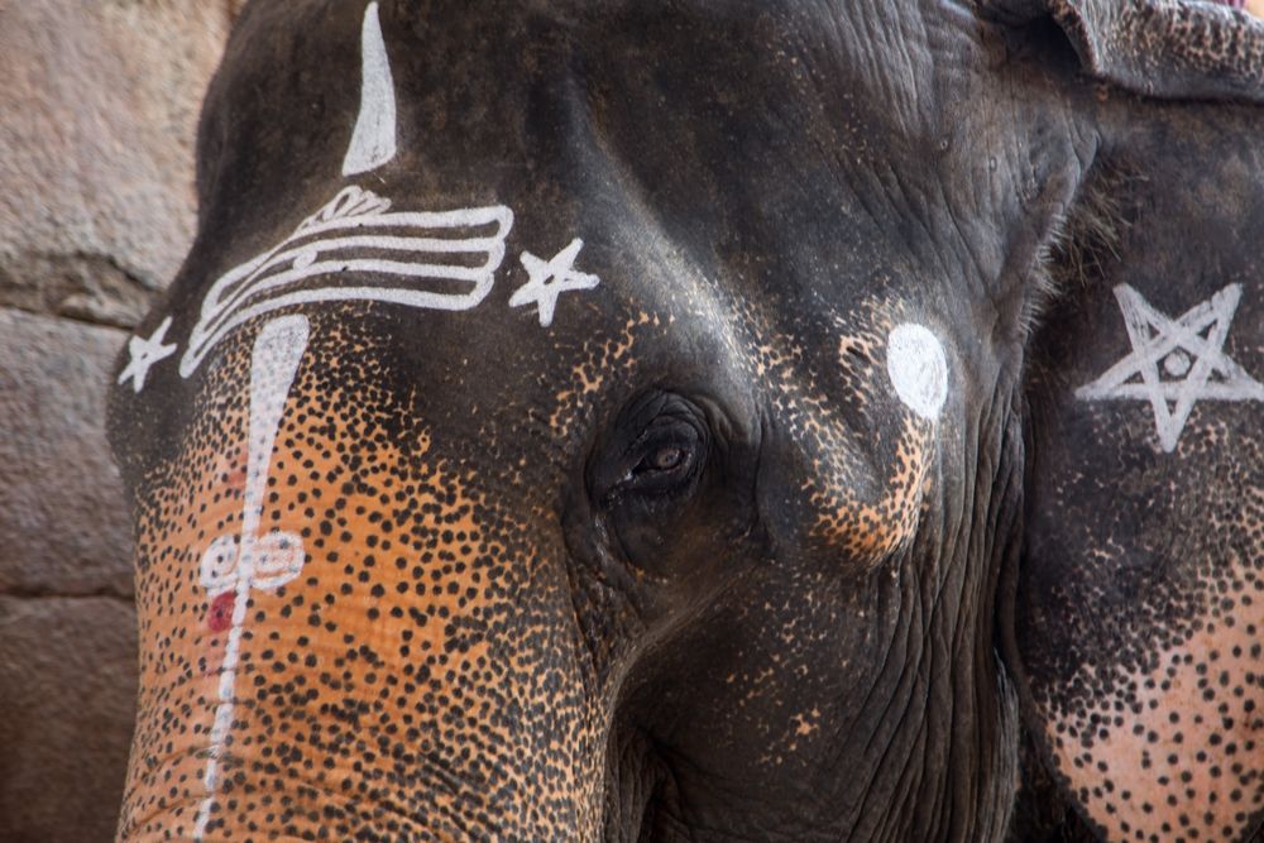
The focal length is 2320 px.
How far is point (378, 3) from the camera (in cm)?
207.5
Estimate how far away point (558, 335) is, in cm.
191.5
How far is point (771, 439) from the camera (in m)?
2.01
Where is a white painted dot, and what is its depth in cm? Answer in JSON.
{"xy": [918, 369], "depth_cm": 212.2}
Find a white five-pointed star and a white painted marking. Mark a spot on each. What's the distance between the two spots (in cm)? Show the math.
White five-pointed star: at (558, 277), depth ≈ 193.7 cm
White painted marking: at (334, 264), depth ≈ 193.4 cm
Offset across the image ≈ 18.7 cm
Depth offset = 193.7 - 193.4 = 0.3 cm
Straight-line distance = √(offset across the image² + depth offset²) = √(18.7² + 0.3²) = 18.7 cm
